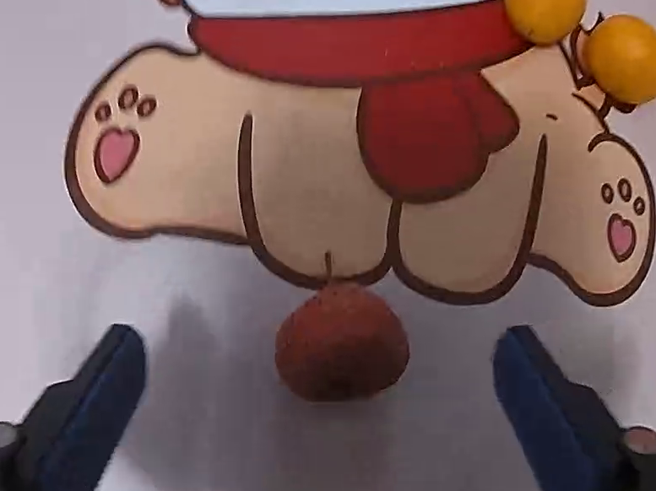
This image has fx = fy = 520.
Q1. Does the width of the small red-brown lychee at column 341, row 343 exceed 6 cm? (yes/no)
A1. no

